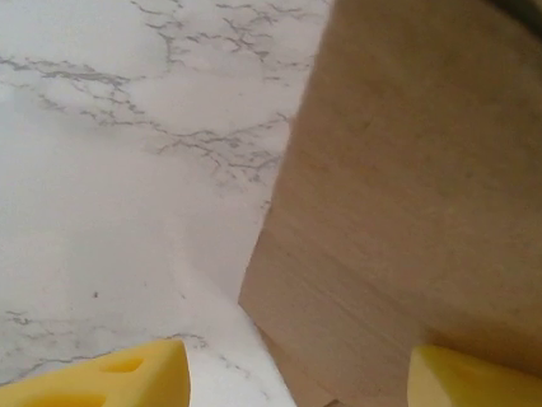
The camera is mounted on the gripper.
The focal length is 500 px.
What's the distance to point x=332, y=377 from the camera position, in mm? It's 156 mm away.
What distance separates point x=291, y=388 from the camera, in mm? That's 179 mm.
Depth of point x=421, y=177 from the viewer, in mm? Looks like 67 mm.
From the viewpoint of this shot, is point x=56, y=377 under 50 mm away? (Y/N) N
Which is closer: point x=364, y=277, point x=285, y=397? The closer one is point x=364, y=277.
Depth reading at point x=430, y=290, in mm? Its depth is about 82 mm.
